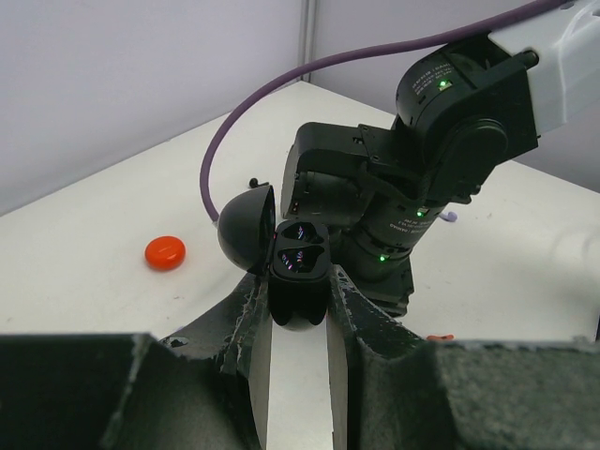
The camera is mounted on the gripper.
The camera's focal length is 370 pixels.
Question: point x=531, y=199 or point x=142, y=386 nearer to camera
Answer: Point x=142, y=386.

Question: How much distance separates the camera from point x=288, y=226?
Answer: 14.0 centimeters.

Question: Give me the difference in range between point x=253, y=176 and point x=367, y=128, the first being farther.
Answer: 34.0 centimeters.

